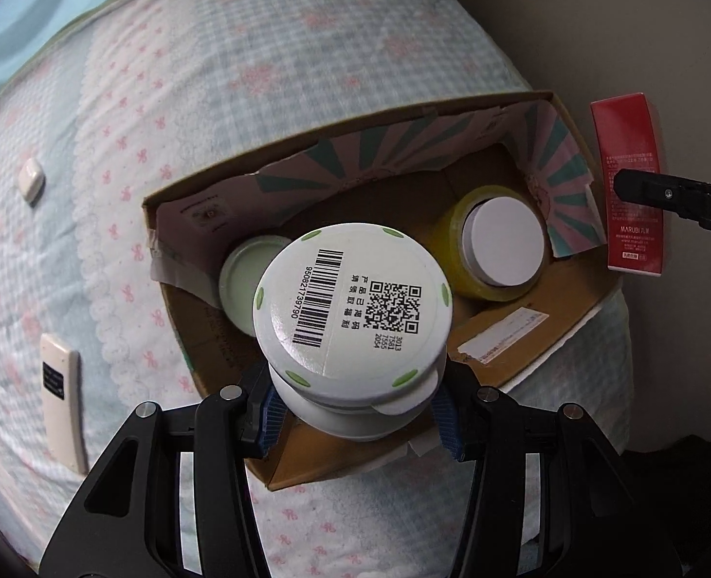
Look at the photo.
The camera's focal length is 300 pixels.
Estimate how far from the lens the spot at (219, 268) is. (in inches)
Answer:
7.9 inches.
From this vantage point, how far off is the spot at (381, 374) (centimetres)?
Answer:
6.5 centimetres.
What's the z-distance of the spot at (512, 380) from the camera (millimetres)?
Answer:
153 millimetres.
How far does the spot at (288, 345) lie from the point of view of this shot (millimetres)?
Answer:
69 millimetres.
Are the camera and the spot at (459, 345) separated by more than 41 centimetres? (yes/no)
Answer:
No.
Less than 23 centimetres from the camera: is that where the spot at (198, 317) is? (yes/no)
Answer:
Yes.
